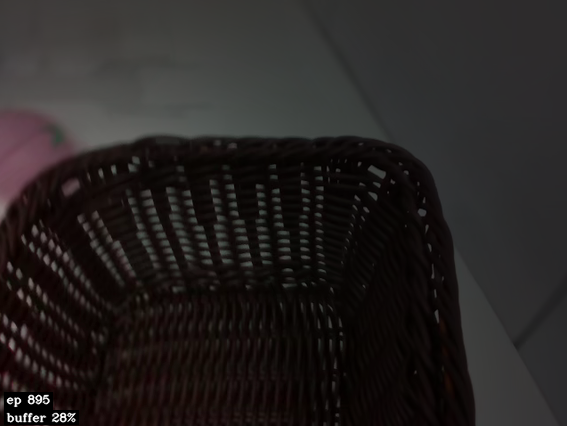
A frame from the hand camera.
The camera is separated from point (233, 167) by 12.5 in.
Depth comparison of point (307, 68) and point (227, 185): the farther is point (307, 68).
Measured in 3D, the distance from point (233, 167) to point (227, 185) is 0.6 in.
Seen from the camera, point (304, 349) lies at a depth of 13.9 in.
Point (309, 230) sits 14.0 in from the camera.
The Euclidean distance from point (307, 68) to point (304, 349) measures 13.4 in.
